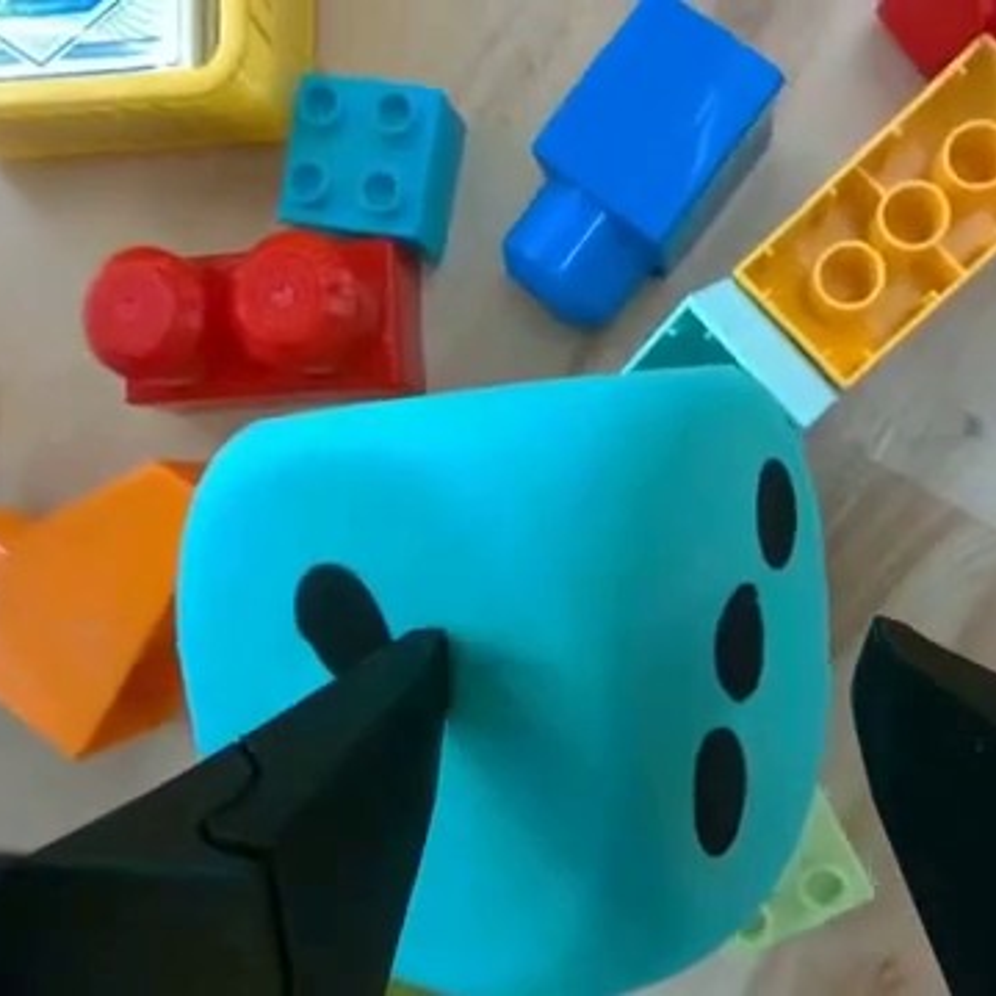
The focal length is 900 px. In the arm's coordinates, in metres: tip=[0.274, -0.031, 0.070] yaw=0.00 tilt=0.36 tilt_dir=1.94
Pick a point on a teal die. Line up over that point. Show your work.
Teal die: at (535, 665)
Spot straight below the gripper: (649, 662)
Offset right in the picture ≈ -0.012 m
Offset up in the picture ≈ 0.002 m
Picture right, in the arm's axes = (cos(yaw), sin(yaw)) = (cos(0.00), sin(0.00)) = (1.000, 0.000)
Picture up, in the arm's axes = (-sin(yaw), cos(yaw)) = (0.000, 1.000)
Move = offset right × picture right + offset up × picture up = -0.012 × (1.000, 0.000) + 0.002 × (0.000, 1.000) = (-0.012, 0.002) m
Target = tip + move = (0.274, -0.031) + (-0.012, 0.002) = (0.262, -0.029) m
Distance to move = √((-0.012)² + 0.002²) = 0.012 m
Lined up to begin with (within 0.02 m)? 0.012 < 0.02, so yes
